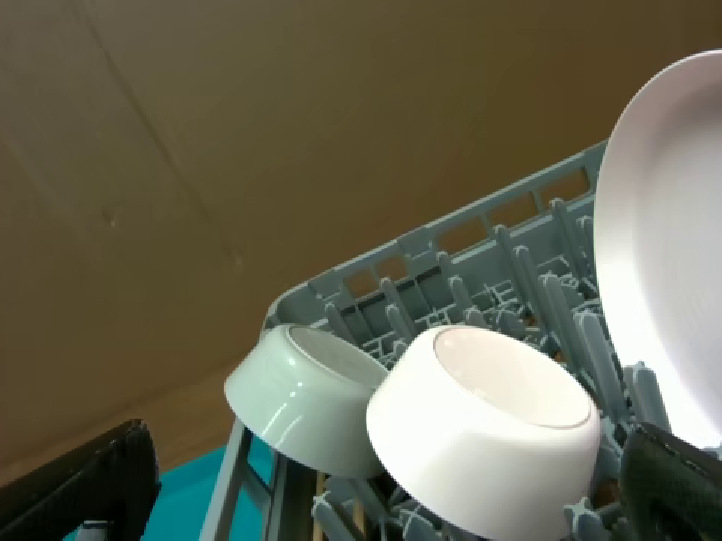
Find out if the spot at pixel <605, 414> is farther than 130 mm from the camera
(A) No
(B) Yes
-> B
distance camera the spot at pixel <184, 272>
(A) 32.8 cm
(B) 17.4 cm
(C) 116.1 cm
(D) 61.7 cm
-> D
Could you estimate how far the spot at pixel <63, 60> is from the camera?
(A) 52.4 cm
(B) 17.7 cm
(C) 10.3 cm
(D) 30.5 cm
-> A
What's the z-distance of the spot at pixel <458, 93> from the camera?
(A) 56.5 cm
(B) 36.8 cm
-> A
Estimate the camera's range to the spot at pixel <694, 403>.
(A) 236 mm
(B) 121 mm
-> A
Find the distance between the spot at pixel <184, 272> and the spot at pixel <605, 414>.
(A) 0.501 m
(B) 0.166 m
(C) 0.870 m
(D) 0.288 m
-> A
